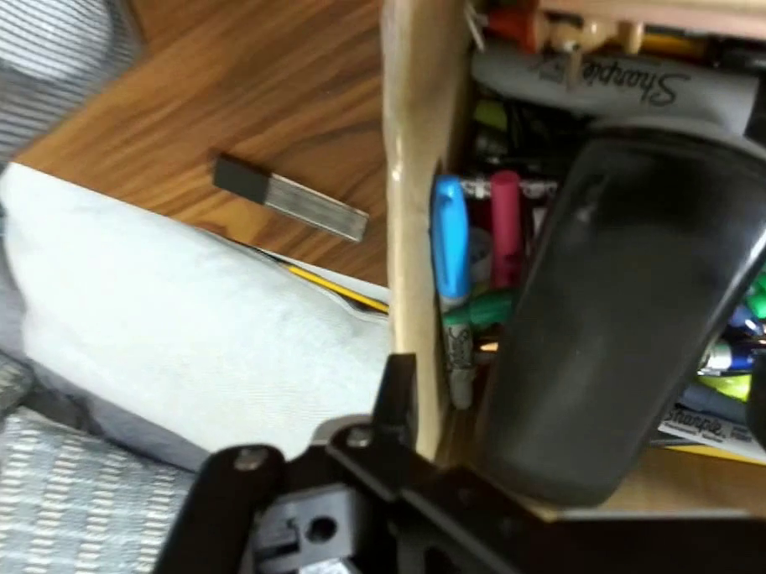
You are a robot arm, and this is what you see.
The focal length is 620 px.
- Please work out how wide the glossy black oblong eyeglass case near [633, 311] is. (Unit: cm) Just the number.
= 5.5
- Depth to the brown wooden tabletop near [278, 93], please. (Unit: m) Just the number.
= 0.254
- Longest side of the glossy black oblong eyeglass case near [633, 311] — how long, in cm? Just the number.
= 13.3
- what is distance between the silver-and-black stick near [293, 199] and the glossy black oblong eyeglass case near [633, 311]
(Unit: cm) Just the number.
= 17.0
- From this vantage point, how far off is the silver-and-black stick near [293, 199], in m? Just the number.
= 0.278
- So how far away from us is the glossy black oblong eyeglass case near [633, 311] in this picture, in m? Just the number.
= 0.176
